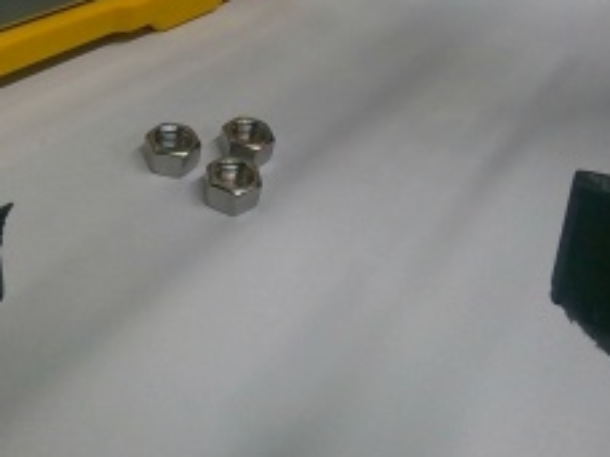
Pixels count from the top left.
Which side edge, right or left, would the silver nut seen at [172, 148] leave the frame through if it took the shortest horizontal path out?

left

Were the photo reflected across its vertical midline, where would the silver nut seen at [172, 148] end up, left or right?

right

